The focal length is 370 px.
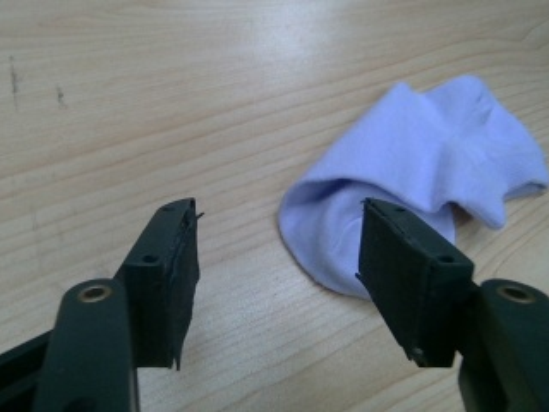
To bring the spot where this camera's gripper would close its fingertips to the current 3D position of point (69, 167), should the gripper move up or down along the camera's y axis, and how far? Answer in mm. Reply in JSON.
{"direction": "up", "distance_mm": 25}

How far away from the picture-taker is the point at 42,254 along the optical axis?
138 millimetres

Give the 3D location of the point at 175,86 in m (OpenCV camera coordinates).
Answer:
(-0.053, -0.063, 0.194)

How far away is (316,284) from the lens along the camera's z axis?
15.0cm

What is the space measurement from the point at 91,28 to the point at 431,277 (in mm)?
225

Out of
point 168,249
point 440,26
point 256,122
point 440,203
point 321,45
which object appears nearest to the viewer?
point 168,249

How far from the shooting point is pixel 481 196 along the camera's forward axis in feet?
0.529

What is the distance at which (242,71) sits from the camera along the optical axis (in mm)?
208

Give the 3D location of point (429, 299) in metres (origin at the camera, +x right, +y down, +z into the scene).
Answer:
(0.030, 0.018, 0.075)

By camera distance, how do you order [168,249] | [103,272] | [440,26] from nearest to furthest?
[168,249] → [103,272] → [440,26]

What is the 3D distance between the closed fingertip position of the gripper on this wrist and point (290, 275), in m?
0.043

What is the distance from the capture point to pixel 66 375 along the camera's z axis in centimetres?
4.9

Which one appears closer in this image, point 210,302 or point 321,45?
point 210,302

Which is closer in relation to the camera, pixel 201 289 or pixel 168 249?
pixel 168 249

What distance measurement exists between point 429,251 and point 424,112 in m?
0.141

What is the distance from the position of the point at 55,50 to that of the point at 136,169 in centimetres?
9.6

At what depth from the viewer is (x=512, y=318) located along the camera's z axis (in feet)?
0.207

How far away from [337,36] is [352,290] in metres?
0.165

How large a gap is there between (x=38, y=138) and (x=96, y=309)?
0.139m

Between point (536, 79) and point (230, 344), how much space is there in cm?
24.0

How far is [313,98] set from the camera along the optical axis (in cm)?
20.4

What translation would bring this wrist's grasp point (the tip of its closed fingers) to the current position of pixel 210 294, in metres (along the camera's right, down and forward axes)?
(-0.024, 0.026, 0.027)

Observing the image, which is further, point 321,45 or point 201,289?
point 321,45

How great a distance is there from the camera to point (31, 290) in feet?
0.428

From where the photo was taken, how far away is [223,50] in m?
0.214

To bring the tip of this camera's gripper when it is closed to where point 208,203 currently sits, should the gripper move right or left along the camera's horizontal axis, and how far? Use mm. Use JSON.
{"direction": "left", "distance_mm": 28}

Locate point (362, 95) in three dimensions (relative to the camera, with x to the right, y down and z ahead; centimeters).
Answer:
(4.8, -6.1, 21.1)
